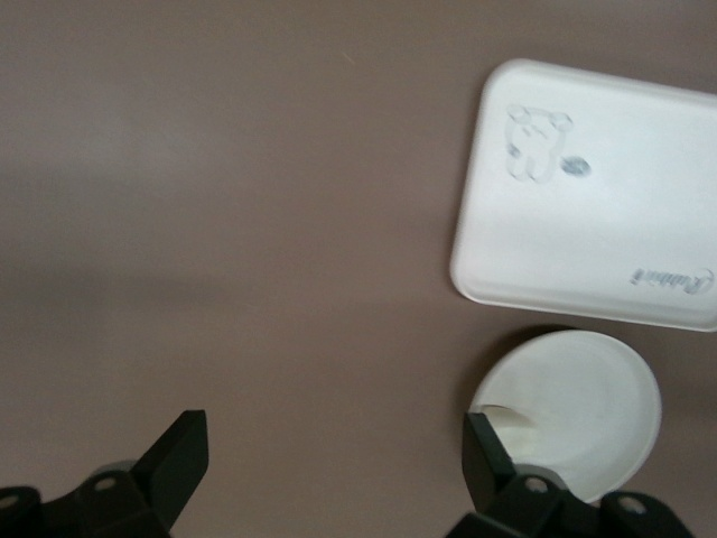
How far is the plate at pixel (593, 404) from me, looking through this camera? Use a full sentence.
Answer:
Looking through the camera, the plate at pixel (593, 404) is about 44.7 centimeters away.
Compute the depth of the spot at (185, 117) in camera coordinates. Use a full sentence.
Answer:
In camera coordinates, the spot at (185, 117) has a depth of 37.3 centimeters.
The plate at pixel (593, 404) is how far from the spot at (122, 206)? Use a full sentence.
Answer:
Measured point to point, the spot at (122, 206) and the plate at pixel (593, 404) are 49.7 centimeters apart.
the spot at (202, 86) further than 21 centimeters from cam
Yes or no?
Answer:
Yes
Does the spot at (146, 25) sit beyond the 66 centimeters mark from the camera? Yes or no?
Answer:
No
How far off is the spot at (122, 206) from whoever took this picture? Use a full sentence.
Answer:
The distance between the lens and the spot at (122, 206) is 38.5 centimeters.
